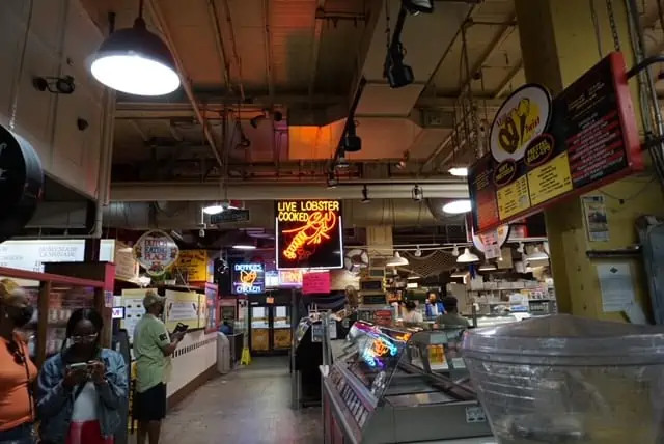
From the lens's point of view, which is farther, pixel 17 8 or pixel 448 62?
pixel 448 62

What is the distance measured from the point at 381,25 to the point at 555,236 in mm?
2199

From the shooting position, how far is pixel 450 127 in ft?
19.5

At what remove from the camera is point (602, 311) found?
7.74ft

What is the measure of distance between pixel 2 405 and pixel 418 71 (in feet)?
14.0

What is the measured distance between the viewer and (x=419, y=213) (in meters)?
8.95

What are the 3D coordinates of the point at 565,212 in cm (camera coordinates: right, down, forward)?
(144, -6, 260)

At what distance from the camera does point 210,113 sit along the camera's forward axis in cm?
603

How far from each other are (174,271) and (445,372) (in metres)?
10.2

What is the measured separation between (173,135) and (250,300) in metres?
11.2

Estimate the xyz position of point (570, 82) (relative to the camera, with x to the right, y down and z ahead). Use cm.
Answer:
(147, -86, 262)

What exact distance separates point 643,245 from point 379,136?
3955mm

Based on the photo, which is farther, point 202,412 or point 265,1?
point 202,412

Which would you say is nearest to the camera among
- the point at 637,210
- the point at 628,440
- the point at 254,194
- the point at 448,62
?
the point at 628,440

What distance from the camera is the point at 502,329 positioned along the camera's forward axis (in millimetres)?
1232

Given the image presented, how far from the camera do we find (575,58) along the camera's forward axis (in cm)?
267

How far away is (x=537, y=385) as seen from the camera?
1.03 m

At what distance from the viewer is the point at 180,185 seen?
22.4 feet

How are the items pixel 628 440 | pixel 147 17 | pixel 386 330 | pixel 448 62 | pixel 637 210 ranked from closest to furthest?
pixel 628 440 → pixel 637 210 → pixel 386 330 → pixel 147 17 → pixel 448 62

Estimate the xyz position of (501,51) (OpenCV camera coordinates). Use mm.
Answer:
(2090, -2102, 5211)

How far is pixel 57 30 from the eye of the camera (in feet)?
11.0

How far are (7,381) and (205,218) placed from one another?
20.0 ft

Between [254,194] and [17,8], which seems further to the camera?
[254,194]
